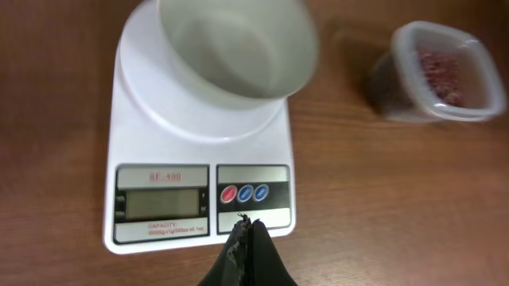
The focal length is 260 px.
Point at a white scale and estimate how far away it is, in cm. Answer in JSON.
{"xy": [200, 157], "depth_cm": 20.9}
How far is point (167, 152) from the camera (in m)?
0.200
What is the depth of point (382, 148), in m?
0.322
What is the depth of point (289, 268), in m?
0.234
